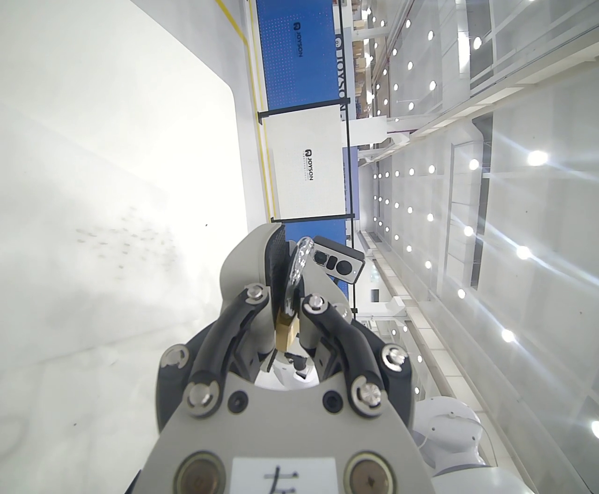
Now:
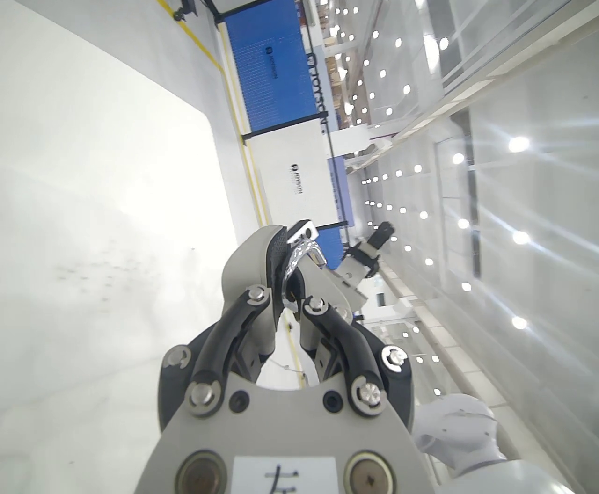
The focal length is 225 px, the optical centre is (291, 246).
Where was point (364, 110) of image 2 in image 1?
[385, 101]
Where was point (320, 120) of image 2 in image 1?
[340, 107]
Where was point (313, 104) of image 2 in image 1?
[335, 89]
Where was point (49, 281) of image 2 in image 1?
[69, 243]
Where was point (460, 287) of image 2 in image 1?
[455, 294]
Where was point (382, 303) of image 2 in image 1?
[375, 299]
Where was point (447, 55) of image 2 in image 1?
[478, 56]
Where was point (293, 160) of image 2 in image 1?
[307, 144]
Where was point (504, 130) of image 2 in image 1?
[524, 142]
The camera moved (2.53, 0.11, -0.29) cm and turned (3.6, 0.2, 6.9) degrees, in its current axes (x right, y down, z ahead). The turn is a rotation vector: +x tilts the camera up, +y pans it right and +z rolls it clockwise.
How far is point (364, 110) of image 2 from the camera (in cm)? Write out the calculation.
Match in image 1: (385, 101)
Lens distortion: small
Corrected for the turn = (385, 101) rotated by (-3.6, -0.2, -6.9) degrees = (364, 111)
Parallax in y = 111 − 110 = 1 px, too small to triangulate
Depth ≈ 638.4 cm
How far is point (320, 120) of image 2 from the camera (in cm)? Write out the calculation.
Match in image 1: (340, 107)
Lens distortion: small
Corrected for the turn = (340, 107) rotated by (-3.6, -0.2, -6.9) degrees = (322, 121)
Parallax in x = 322 − 320 = 2 px, too small to triangulate
Depth ≈ 278.5 cm
